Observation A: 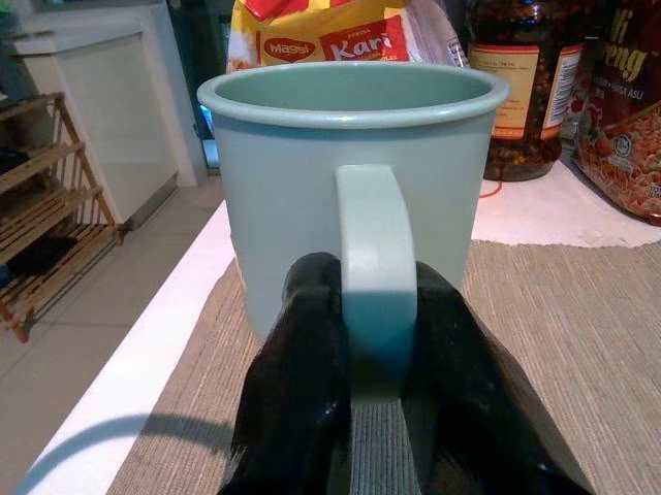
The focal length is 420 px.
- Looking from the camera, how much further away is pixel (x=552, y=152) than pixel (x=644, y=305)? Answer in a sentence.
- Behind pixel (x=644, y=305), at a greater camera distance, sits pixel (x=552, y=152), by 8.1 cm.
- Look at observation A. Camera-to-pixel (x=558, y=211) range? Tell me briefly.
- Pixel (x=558, y=211) is at a depth of 21.3 cm.
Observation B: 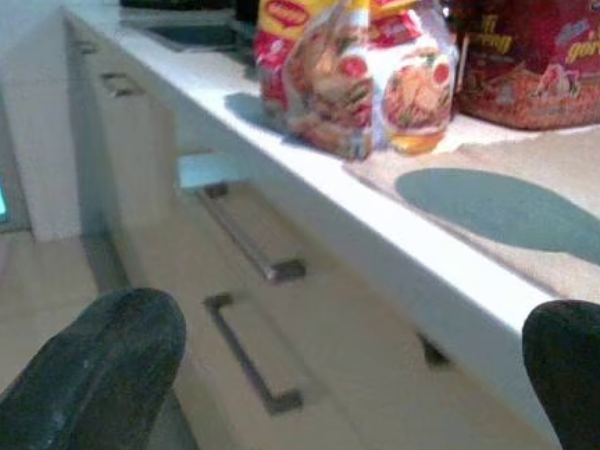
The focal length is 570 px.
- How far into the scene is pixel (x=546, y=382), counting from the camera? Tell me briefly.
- The distance from the camera to pixel (x=546, y=382) is 9.4 cm.
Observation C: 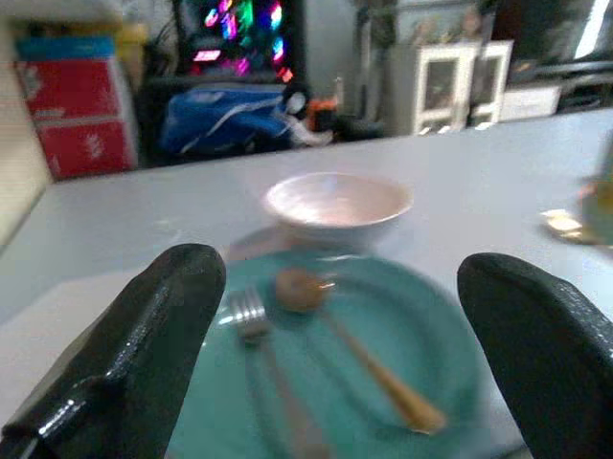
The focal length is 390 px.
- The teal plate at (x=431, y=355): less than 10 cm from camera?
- No
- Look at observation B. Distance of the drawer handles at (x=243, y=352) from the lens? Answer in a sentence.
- The z-distance from the camera to the drawer handles at (x=243, y=352) is 55.8 cm.
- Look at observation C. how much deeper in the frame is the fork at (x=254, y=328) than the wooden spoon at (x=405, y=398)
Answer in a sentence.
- The camera's distance to the fork at (x=254, y=328) is greater than its distance to the wooden spoon at (x=405, y=398) by 6.2 cm.
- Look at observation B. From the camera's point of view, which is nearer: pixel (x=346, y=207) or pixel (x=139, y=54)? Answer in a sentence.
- When pixel (x=346, y=207) and pixel (x=139, y=54) are compared by distance to the camera, the closer is pixel (x=346, y=207).
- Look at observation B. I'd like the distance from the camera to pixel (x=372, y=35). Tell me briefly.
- The camera sees pixel (x=372, y=35) at a depth of 35.1 cm.
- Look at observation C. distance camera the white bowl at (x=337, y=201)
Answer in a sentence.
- The distance between the lens and the white bowl at (x=337, y=201) is 46.5 cm.
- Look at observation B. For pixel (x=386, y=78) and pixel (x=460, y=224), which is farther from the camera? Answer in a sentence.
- Between pixel (x=386, y=78) and pixel (x=460, y=224), the object deeper in the scene is pixel (x=386, y=78).
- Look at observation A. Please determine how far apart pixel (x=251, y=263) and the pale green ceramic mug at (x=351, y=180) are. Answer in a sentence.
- The direct distance between pixel (x=251, y=263) and the pale green ceramic mug at (x=351, y=180) works out to 6.1 cm.
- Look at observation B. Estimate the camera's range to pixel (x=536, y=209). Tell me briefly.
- The camera depth at pixel (x=536, y=209) is 31.4 cm.
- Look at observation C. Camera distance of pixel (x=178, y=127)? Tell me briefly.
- Pixel (x=178, y=127) has a depth from the camera of 82.9 cm.
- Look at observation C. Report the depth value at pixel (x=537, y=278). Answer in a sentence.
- Seen from the camera, pixel (x=537, y=278) lies at a depth of 7.7 cm.
